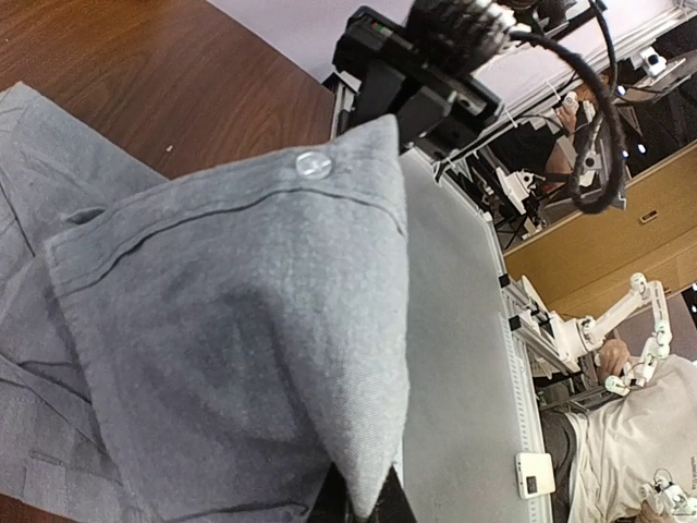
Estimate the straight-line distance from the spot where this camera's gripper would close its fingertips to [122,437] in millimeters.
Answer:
142

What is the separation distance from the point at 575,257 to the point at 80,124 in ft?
9.683

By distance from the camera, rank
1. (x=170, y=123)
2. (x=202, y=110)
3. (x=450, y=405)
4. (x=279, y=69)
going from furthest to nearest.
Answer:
1. (x=279, y=69)
2. (x=450, y=405)
3. (x=202, y=110)
4. (x=170, y=123)

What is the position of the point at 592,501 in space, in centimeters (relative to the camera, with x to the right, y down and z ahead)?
(60.2, 58.6, 67.9)

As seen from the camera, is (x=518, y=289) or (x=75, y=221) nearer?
(x=75, y=221)

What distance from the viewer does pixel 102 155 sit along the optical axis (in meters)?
0.242

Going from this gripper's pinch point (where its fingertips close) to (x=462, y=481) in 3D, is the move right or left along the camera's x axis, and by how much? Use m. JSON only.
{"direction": "right", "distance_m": 0.127}

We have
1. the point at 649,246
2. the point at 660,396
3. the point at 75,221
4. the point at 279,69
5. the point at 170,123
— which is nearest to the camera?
the point at 75,221

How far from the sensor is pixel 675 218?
1.949 meters

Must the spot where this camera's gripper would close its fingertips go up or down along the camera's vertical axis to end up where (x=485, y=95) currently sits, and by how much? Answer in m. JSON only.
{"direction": "up", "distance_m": 0.151}

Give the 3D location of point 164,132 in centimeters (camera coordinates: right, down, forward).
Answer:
(-18.7, -13.6, 30.5)

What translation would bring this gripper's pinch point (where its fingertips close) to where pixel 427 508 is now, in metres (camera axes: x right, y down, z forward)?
(0.072, 0.196, 0.235)

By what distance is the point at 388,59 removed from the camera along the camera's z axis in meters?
0.167

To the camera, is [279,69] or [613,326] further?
[613,326]

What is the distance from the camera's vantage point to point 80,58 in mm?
253

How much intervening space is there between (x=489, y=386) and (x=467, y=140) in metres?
0.452

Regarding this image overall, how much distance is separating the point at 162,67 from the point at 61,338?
328 mm

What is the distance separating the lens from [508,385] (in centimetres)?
60.1

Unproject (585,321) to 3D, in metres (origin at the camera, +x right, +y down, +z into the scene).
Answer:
(0.629, 0.136, 0.875)

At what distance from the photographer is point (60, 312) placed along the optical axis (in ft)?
0.552

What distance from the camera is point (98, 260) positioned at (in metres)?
0.178

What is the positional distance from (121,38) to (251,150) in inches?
8.61

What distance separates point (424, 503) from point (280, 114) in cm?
51.0

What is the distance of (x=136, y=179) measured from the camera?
26.2cm

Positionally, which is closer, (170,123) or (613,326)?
(170,123)

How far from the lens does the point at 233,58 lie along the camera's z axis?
0.444m

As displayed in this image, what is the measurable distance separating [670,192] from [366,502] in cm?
310.5
